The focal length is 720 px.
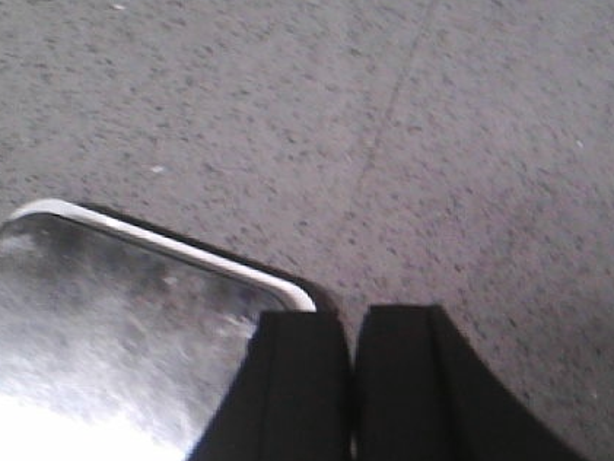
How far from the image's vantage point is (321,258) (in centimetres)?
33.5

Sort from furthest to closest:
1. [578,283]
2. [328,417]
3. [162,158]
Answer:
[162,158] > [578,283] > [328,417]

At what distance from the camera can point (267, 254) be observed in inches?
13.27

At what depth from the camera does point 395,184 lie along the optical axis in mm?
343

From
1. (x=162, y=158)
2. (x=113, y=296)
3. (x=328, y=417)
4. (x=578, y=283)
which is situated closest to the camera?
(x=328, y=417)

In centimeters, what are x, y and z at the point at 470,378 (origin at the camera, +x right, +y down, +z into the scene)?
(2.0, 1.8, 9.0)

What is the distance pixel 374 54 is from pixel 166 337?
174mm

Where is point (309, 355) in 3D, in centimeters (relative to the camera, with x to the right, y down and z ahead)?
(0.0, 1.7, 9.8)

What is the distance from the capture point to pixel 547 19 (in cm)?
36.2

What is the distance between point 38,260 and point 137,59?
0.12 meters

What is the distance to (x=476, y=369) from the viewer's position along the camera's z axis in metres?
0.09

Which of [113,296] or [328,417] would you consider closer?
[328,417]

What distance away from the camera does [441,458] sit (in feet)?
0.27

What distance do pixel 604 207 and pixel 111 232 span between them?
224 mm

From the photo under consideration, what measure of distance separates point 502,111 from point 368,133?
0.223 ft

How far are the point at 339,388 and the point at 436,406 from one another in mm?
12

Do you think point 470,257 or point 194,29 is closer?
point 470,257

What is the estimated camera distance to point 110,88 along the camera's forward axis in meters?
0.36

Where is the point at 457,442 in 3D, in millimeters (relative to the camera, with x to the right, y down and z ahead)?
(17, 24, 82)

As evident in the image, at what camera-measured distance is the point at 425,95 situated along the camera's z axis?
35.4cm

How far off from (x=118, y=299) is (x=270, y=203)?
0.08 metres

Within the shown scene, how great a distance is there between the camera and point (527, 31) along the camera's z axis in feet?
1.18

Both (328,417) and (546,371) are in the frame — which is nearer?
(328,417)
